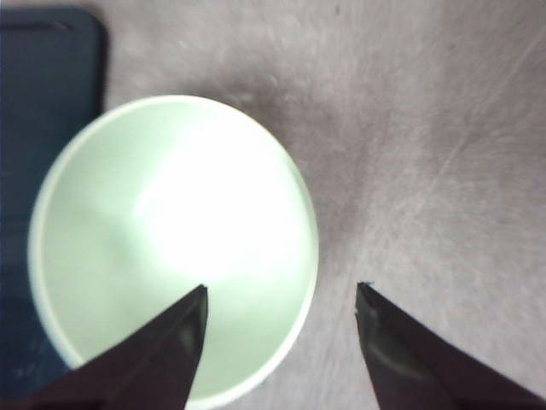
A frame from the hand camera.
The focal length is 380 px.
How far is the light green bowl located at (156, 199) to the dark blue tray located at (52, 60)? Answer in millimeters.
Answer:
113
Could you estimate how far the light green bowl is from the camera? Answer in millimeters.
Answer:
232
